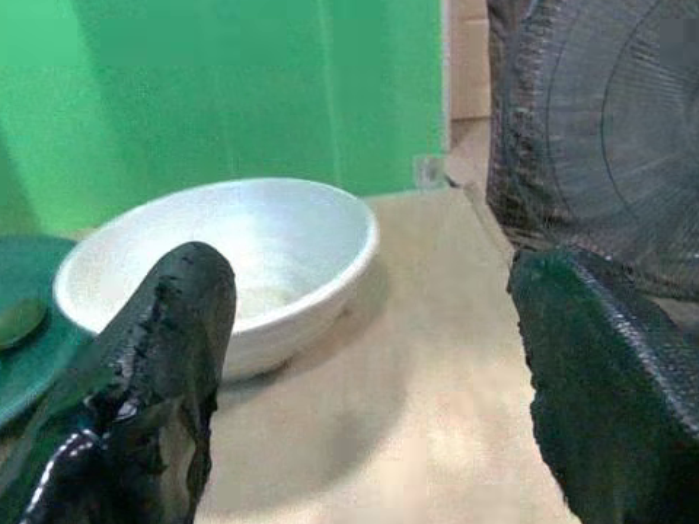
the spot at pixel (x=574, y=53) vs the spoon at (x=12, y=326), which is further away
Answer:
The more distant is the spot at pixel (x=574, y=53).
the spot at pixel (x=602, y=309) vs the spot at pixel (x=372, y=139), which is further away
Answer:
The more distant is the spot at pixel (x=372, y=139).
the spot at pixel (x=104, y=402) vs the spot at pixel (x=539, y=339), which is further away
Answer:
The more distant is the spot at pixel (x=539, y=339).
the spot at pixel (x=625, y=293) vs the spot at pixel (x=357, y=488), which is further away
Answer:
The more distant is the spot at pixel (x=357, y=488).
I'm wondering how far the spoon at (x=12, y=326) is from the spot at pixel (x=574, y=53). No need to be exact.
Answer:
About 54 centimetres apart.
